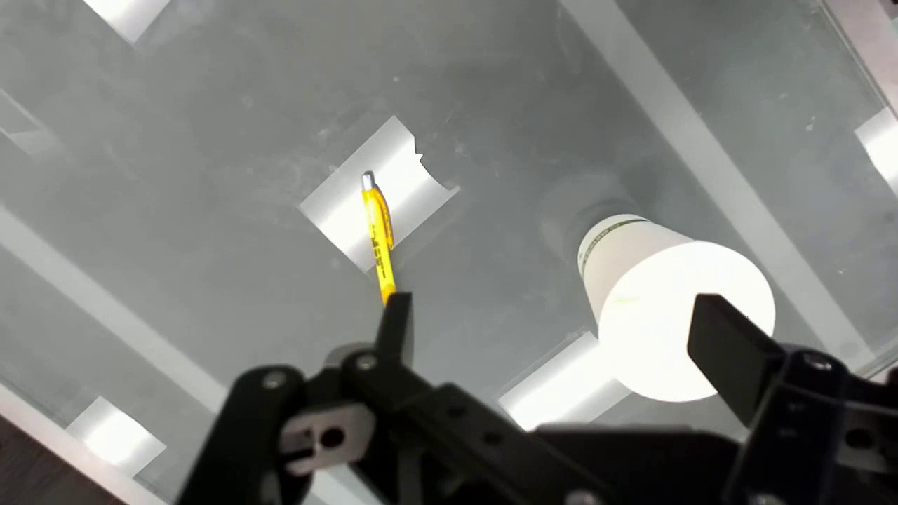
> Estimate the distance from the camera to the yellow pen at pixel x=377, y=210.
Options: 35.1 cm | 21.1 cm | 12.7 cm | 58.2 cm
35.1 cm
